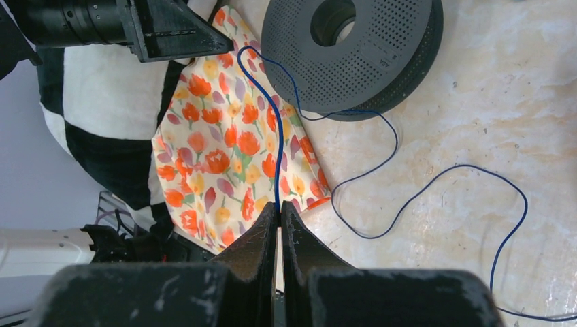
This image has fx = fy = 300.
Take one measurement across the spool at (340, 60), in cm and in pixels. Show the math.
True span ≈ 17.8 cm
Endpoints: (273, 60), (433, 60)
Span in pixels = 433 - 273 = 160 px
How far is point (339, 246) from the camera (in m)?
0.373
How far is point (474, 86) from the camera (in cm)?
29.3
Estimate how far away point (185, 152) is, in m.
0.447
